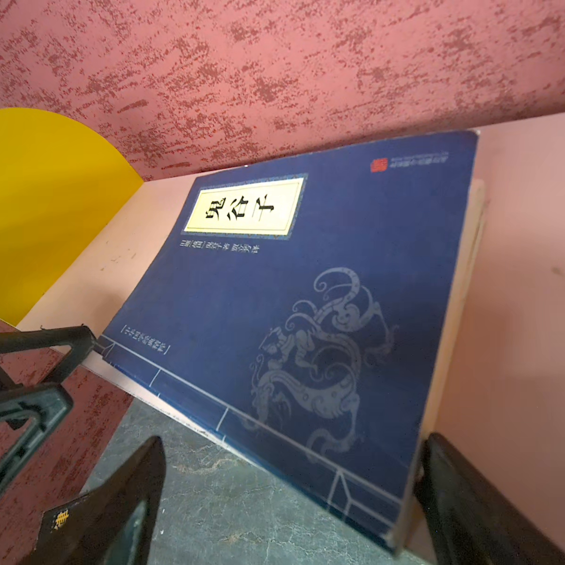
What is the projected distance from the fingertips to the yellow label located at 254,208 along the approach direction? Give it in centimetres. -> 11.2 centimetres
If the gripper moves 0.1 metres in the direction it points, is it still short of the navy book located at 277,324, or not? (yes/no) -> No
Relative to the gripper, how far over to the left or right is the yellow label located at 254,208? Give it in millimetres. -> 21 millimetres to the left
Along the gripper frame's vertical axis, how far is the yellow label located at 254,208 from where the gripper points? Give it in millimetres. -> 40 millimetres up
